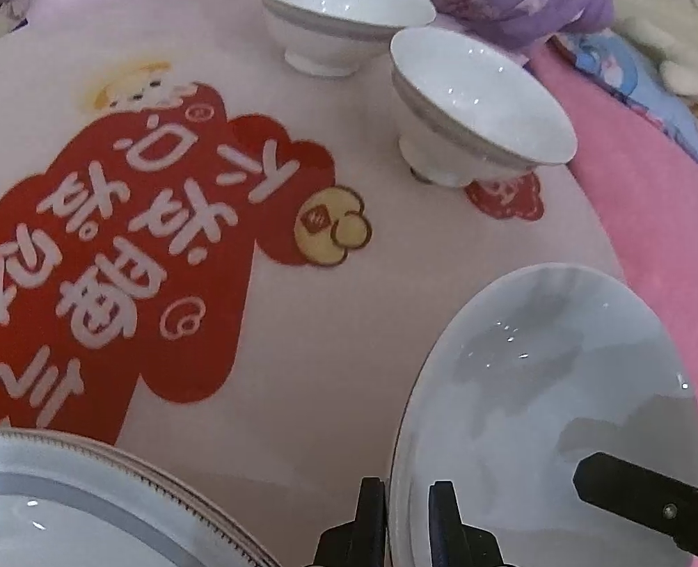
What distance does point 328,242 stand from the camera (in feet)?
0.67

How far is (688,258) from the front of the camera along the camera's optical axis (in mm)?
649

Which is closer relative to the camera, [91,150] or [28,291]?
[28,291]

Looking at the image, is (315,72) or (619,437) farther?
(315,72)

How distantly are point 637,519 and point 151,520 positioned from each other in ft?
0.48

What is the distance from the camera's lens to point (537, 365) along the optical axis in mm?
133

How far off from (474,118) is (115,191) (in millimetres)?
197

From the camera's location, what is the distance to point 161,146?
0.21m

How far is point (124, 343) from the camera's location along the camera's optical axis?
15.7cm

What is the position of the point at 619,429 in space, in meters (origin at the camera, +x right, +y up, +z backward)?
(0.096, -0.049, -0.132)

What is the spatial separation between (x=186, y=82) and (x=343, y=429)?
21.8 centimetres

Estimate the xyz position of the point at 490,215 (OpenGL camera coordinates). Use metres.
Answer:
(0.079, 0.041, -0.245)

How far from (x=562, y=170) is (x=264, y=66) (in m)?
0.22

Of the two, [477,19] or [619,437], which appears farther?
[477,19]

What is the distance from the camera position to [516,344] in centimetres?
12.9

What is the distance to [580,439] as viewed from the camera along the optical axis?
13.7cm

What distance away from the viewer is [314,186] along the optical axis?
0.721 feet
